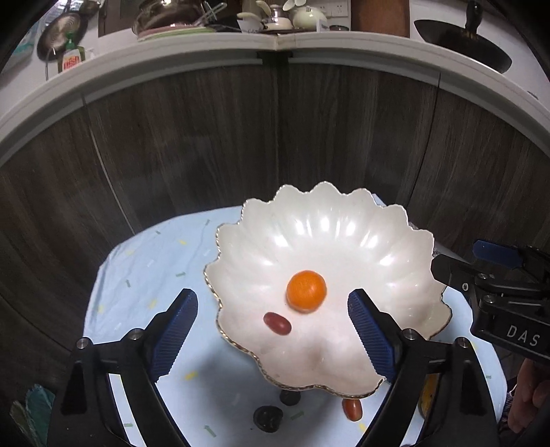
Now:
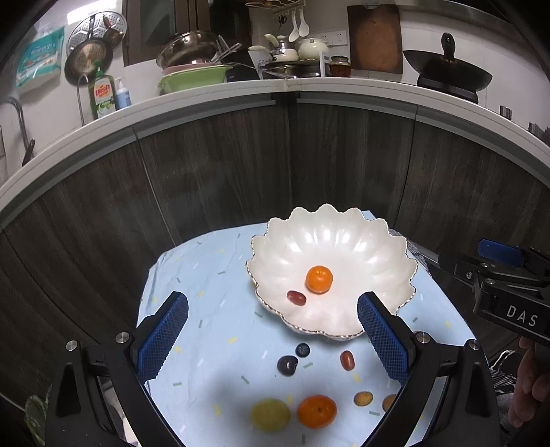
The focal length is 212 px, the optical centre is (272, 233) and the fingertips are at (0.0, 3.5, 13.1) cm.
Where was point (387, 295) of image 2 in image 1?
[409, 313]
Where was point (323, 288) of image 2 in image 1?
[313, 305]
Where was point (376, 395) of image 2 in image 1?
out of view
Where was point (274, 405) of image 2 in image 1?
out of view
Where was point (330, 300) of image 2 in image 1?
[326, 319]
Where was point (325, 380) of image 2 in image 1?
[320, 434]
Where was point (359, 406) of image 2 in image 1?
out of view
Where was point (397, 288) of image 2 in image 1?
[425, 304]
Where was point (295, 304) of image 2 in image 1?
[275, 333]
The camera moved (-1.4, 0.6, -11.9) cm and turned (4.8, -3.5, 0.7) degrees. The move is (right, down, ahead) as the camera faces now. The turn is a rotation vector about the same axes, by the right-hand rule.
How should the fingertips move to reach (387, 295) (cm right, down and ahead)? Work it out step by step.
In image 1: (409, 313)
Lens distortion: too large to triangulate
Depth ≈ 30.1 cm
Right of the camera ≈ 18.9 cm
Down from the camera ≈ 10.3 cm
From the fingertips = (right, down, depth) - fingertips = (18.9, 10.3, 30.1) - (0.0, 3.5, 13.1) = (18.9, 6.8, 17.0) cm
Would closing now pinch that exact spot? no
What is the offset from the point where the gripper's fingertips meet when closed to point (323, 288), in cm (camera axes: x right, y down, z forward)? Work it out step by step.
In image 1: (313, 305)
Lens distortion: small
With the camera's turn undone = (313, 305) rotated by (-4.8, 3.5, -0.7) degrees = (329, 326)
Shift in y = 326 - 288 = 38 px
Pixels from centre = 326 - 233 = 93 px
Depth = (focal length · move down - pixels from centre · move ahead) / shift = (212 · 0.6 - 93 · (-11.9)) / 38 = (127.2 - (-1106.7)) / 38 = 1233.9 / 38 = 32.5 cm
Right of the camera ≈ 8.2 cm
Down from the camera ≈ 8.9 cm
From the fingertips = (right, down, depth) - fingertips = (8.2, 8.9, 32.5) - (0.0, 3.5, 13.1) = (8.2, 5.4, 19.4) cm
Would closing now pinch that exact spot? no
